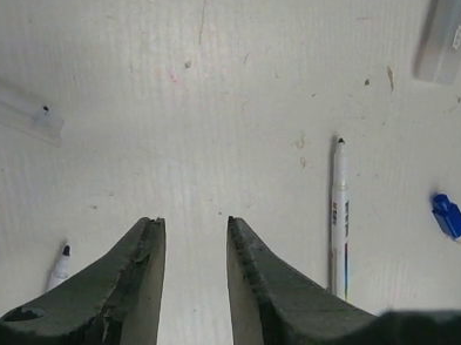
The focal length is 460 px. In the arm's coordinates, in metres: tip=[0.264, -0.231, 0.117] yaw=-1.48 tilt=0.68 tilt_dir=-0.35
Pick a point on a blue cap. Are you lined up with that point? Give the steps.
Blue cap: pixel (447, 214)
Spot straight below the gripper: (134, 156)
Gap right in the picture ≈ 0.207 m
Gap up in the picture ≈ -0.053 m
Picture right, in the arm's axes = (cos(yaw), sin(yaw)) = (cos(-1.48), sin(-1.48)) = (0.091, -0.996)
Picture up, in the arm's axes = (-sin(yaw), cos(yaw)) = (0.996, 0.091)
Move = gap right × picture right + gap up × picture up = 0.207 × (0.091, -0.996) + (-0.053) × (0.996, 0.091) = (-0.034, -0.211) m
Goal = tip + move = (0.264, -0.231) + (-0.034, -0.211) = (0.230, -0.442) m
Distance to move = √((-0.034)² + (-0.211)²) = 0.214 m
Lined up (within 0.02 m)? 0.214 ≥ 0.02, so no
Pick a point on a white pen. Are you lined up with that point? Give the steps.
White pen: pixel (340, 201)
Spot straight below the gripper: (134, 156)
Gap right in the picture ≈ 0.125 m
Gap up in the picture ≈ -0.037 m
Picture right, in the arm's axes = (cos(yaw), sin(yaw)) = (cos(-1.48), sin(-1.48)) = (0.091, -0.996)
Picture up, in the arm's axes = (-sin(yaw), cos(yaw)) = (0.996, 0.091)
Move = gap right × picture right + gap up × picture up = 0.125 × (0.091, -0.996) + (-0.037) × (0.996, 0.091) = (-0.025, -0.128) m
Goal = tip + move = (0.264, -0.231) + (-0.025, -0.128) = (0.239, -0.359) m
Distance to move = √((-0.025)² + (-0.128)²) = 0.130 m
Lined up (within 0.02 m)? 0.130 ≥ 0.02, so no
